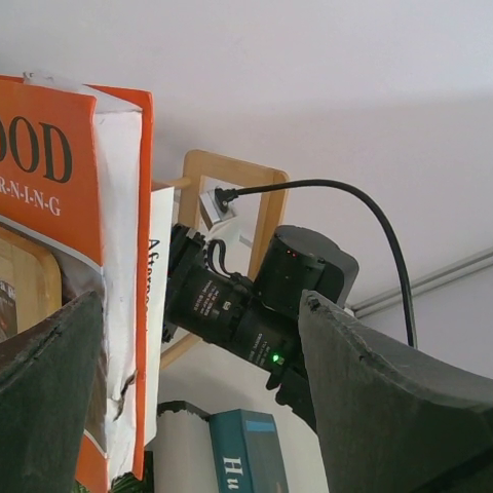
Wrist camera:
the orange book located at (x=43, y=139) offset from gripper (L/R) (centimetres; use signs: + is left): 8
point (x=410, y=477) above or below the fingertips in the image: below
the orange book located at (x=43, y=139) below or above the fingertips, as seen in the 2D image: above
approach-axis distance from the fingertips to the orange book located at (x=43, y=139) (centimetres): 11
